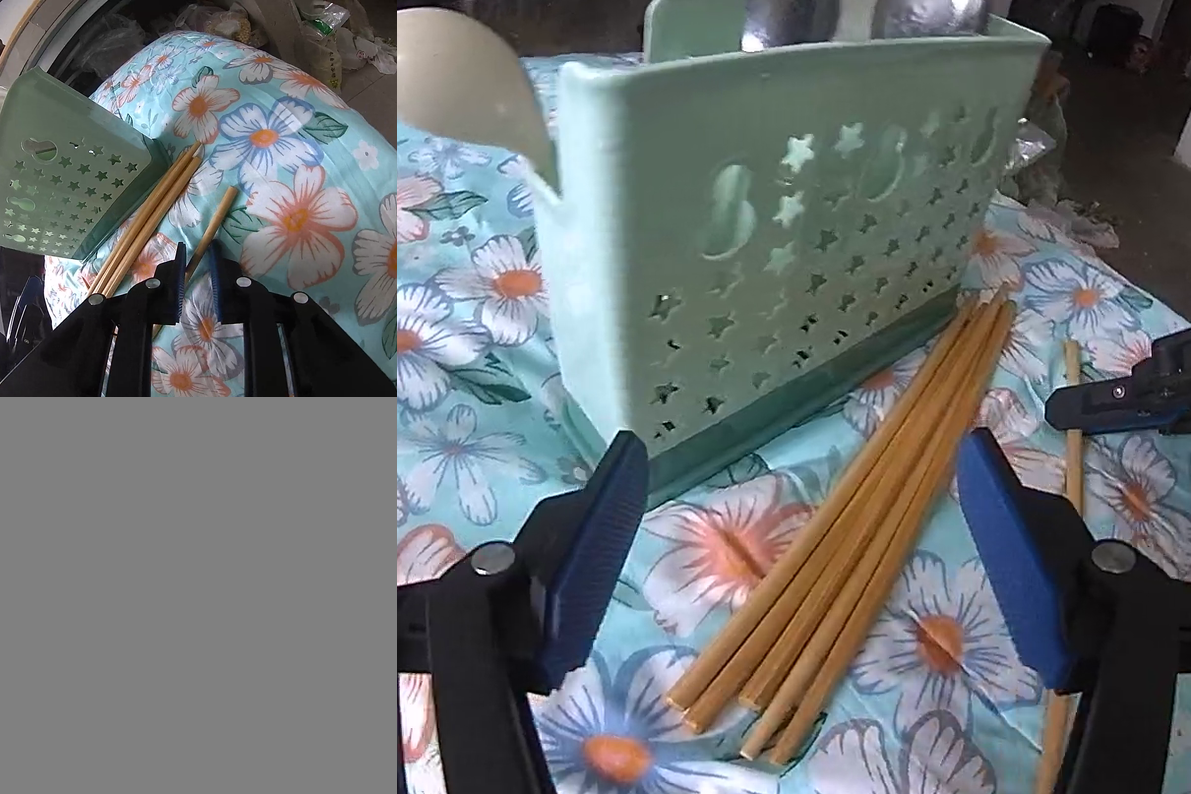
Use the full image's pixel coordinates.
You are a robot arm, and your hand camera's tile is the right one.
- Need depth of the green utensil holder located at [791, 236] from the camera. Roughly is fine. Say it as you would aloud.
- Sixteen centimetres
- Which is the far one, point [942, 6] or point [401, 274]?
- Point [401, 274]
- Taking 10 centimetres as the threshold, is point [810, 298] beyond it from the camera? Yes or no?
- Yes
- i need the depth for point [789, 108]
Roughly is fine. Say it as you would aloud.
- Thirteen centimetres
